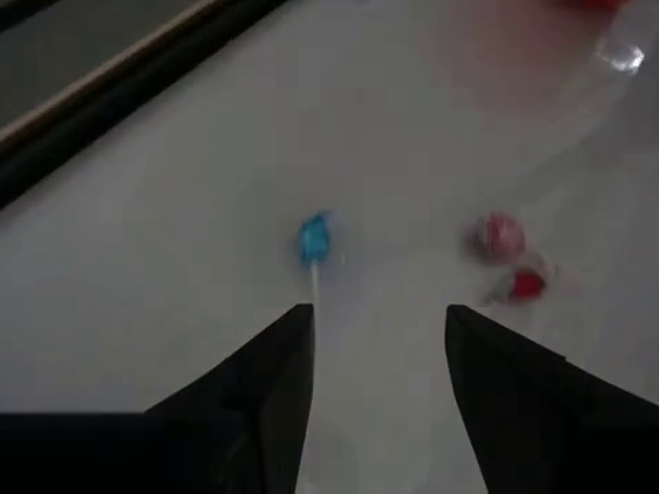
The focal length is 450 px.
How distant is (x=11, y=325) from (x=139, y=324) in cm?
6.1

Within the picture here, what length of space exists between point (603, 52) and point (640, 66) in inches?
1.53

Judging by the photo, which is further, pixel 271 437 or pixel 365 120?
pixel 365 120

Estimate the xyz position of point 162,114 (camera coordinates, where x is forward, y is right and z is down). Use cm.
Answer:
(29.1, -10.8, -8.6)

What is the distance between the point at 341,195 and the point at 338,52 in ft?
0.40

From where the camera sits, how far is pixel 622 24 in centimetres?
41.7

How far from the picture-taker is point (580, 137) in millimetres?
349

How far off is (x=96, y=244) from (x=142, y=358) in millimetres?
70

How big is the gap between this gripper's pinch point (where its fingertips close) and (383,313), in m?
0.16

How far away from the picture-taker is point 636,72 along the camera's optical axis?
0.39 m

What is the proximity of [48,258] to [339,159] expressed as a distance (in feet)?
0.59

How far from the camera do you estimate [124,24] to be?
53.34 inches

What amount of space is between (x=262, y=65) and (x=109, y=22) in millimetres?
1307

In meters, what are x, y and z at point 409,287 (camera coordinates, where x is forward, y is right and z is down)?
(0.274, 0.050, 0.025)

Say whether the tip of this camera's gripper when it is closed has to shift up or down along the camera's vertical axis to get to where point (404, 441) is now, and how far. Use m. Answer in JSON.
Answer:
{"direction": "down", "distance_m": 0.086}

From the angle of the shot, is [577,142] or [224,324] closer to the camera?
[224,324]

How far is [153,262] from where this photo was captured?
25.3 cm

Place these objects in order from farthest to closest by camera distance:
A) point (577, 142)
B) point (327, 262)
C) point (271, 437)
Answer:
point (577, 142) → point (327, 262) → point (271, 437)

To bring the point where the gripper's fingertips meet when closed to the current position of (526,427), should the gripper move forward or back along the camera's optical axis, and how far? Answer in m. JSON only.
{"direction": "back", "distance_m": 0.041}

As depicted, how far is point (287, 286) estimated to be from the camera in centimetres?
26.2

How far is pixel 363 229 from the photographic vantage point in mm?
284

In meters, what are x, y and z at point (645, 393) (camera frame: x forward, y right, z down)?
(0.274, 0.203, 0.094)

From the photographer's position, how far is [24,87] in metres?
1.22

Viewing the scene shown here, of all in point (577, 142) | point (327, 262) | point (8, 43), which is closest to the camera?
point (327, 262)

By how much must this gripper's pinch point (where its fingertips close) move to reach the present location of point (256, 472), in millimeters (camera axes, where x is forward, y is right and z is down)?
(-51, -24, 10)

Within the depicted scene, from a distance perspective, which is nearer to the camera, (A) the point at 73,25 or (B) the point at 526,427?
(B) the point at 526,427

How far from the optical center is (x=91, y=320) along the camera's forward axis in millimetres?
236
